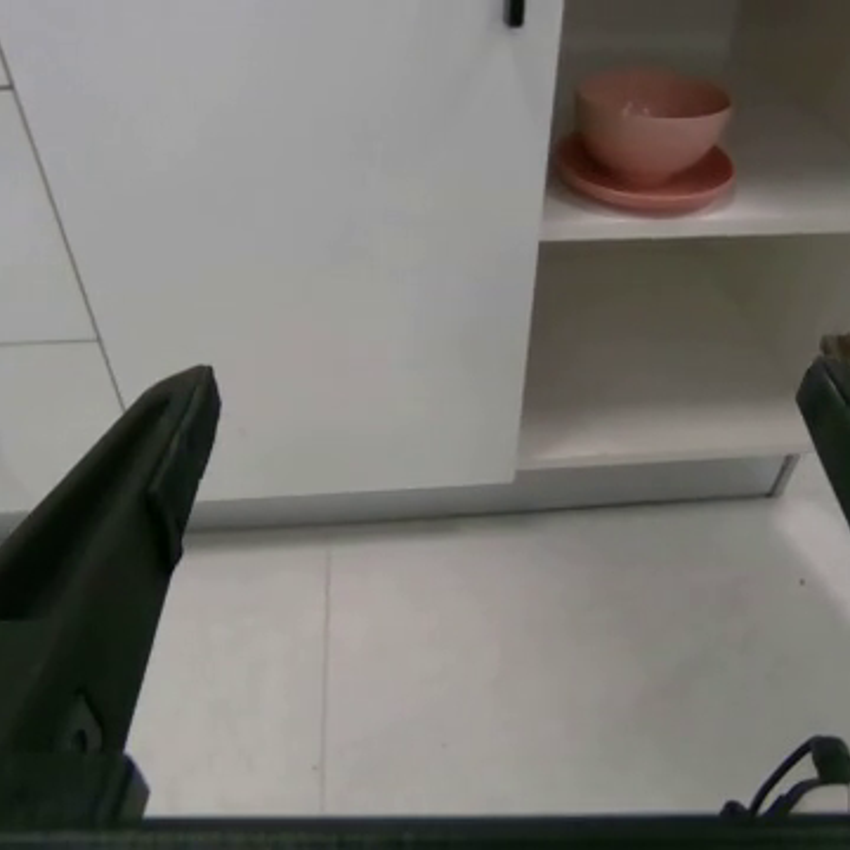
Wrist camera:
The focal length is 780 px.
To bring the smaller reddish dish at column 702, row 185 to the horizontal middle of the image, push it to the left.
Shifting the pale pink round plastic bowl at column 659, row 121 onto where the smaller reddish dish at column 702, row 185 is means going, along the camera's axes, 4.9 cm to the right, 4.1 cm down and 4.0 cm forward.
